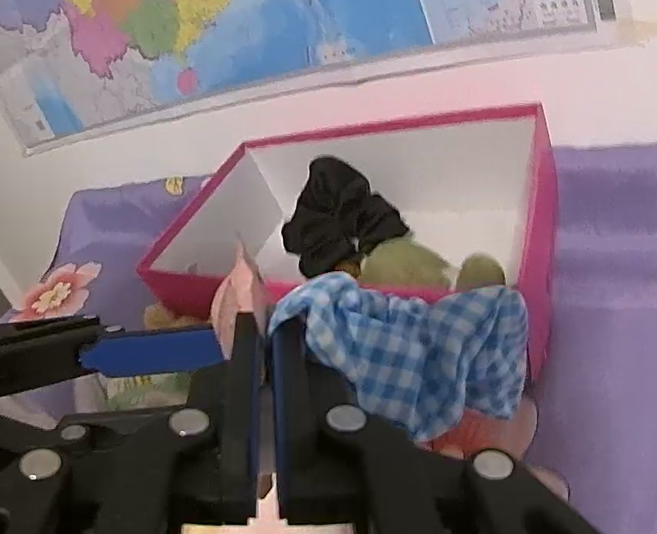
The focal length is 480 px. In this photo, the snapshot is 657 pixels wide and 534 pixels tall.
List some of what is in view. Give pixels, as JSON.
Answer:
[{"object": "blue checked cloth", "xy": [423, 356]}]

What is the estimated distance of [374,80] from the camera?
15.23 inches

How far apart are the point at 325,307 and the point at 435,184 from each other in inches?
11.85

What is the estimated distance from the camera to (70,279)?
1.923 feet

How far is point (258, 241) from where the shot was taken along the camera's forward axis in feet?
1.55

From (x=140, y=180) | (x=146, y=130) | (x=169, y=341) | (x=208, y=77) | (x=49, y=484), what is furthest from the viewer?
(x=140, y=180)

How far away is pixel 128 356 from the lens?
17.6 centimetres

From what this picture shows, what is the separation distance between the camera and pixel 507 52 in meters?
0.32

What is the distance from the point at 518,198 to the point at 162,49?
1.284 feet

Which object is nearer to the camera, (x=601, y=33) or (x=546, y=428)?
(x=546, y=428)

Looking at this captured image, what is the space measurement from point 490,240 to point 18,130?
82.3 centimetres

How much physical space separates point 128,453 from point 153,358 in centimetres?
11.5

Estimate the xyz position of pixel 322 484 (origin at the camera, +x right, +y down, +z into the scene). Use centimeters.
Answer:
(0.0, 3.5, 7.2)

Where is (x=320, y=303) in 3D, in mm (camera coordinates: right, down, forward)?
(-2, 9, 115)

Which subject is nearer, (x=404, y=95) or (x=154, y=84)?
(x=404, y=95)

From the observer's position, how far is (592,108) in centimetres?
31.6

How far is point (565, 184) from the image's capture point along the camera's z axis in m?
0.34

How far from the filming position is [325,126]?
1.450 ft
